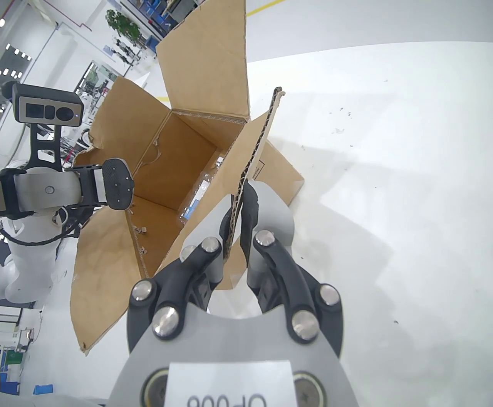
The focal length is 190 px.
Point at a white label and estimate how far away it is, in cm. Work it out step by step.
Location: (230, 383)
Endpoints: (166, 383), (294, 383)
Apparent size = 294 - 166 = 128 px
Real size: about 3.3 cm
Distance from the camera = focal length * real size / apparent size = 190 * 3.3 / 128 = 4.9 cm
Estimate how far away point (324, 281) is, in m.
0.245
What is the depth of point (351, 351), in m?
0.199
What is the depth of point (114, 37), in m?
5.086
